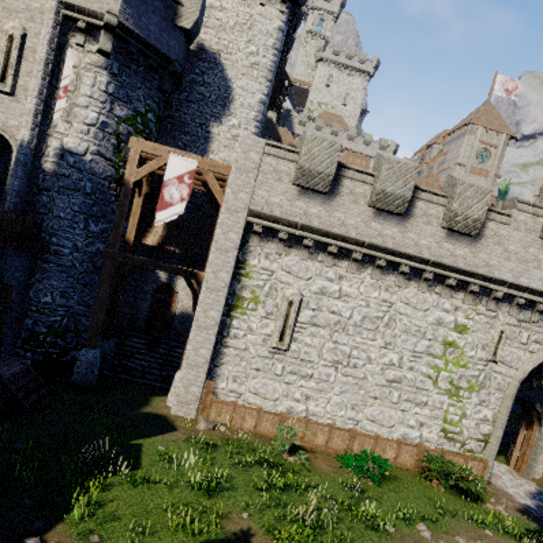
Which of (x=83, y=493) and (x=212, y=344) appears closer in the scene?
(x=83, y=493)

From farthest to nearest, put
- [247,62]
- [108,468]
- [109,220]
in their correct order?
1. [247,62]
2. [109,220]
3. [108,468]

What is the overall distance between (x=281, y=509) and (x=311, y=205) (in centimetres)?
1054

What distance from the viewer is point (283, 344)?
1704 cm

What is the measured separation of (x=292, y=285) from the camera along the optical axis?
17.2 metres

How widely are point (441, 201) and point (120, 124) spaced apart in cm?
1361

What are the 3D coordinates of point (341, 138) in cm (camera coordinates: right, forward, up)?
(1210, 8003, 2279)

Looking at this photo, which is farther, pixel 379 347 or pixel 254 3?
pixel 254 3

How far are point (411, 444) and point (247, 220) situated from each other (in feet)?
37.0

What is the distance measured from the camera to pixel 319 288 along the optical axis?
1737cm

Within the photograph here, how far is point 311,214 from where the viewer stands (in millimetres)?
16822

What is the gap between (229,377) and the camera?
16890 millimetres

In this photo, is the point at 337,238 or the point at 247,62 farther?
the point at 247,62

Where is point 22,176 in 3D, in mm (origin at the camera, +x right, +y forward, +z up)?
(-9898, 17366, 3695)

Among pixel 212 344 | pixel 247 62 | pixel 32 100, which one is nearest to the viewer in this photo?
pixel 212 344

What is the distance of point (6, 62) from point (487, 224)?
65.3ft

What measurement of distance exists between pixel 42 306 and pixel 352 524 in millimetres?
14590

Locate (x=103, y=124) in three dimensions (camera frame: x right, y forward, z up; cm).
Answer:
(-706, 1866, 602)

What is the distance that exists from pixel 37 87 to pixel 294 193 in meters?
10.8

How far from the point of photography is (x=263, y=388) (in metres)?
17.1

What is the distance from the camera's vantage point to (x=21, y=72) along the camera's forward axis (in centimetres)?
1785

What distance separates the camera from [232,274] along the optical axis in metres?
16.9

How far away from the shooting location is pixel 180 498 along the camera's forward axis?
33.7 ft
